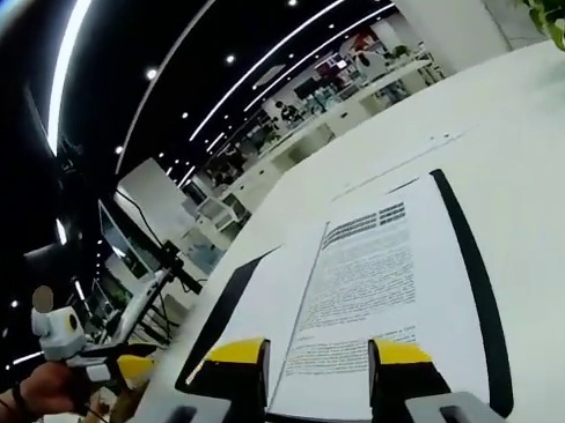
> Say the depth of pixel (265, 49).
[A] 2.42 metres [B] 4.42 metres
[B] 4.42 metres
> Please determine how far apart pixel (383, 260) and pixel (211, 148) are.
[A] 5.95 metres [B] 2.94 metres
[A] 5.95 metres
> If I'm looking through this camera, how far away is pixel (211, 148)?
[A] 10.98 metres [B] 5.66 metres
[B] 5.66 metres
